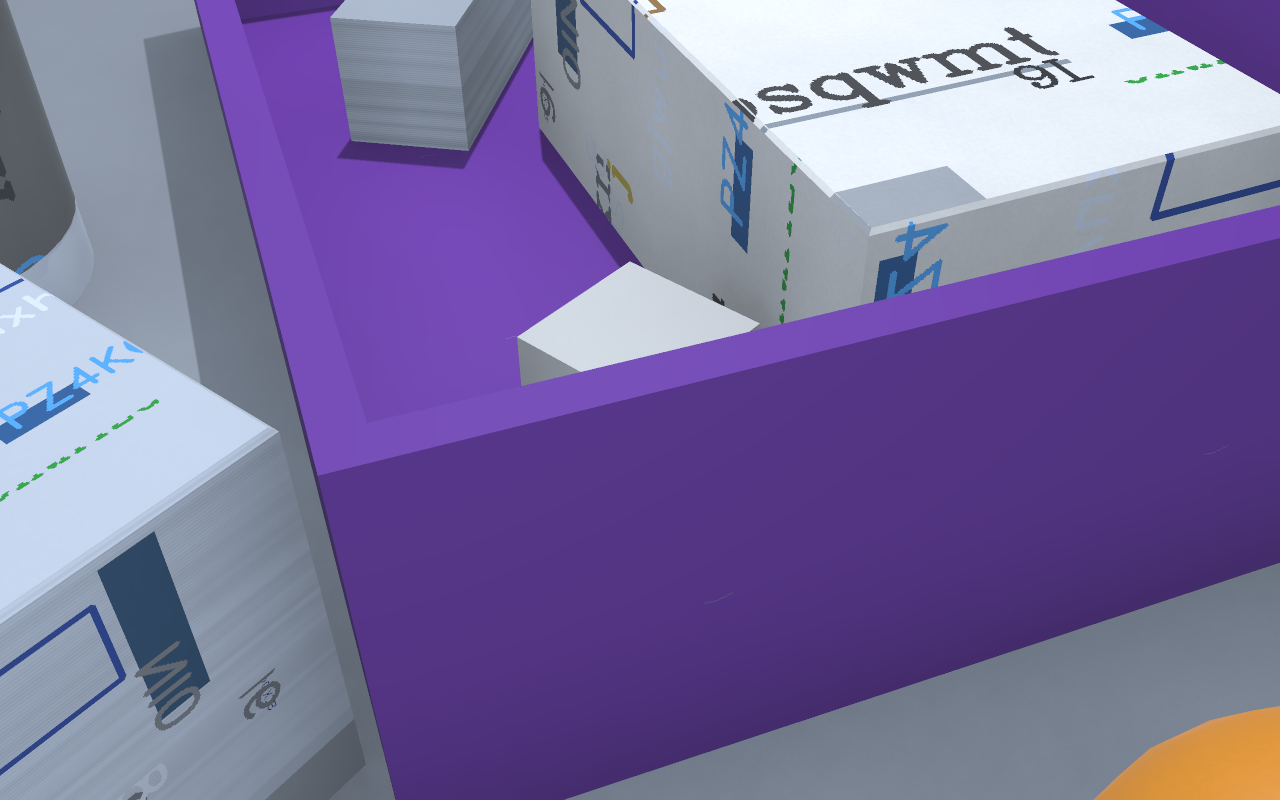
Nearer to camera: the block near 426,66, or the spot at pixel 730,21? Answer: the spot at pixel 730,21
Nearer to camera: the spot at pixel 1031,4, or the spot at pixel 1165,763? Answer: the spot at pixel 1165,763
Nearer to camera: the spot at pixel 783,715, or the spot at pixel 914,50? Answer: the spot at pixel 783,715
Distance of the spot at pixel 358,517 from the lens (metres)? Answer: 0.137 m
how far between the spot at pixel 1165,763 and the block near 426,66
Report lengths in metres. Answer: 0.245 m
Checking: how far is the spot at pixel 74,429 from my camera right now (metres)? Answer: 0.146 m
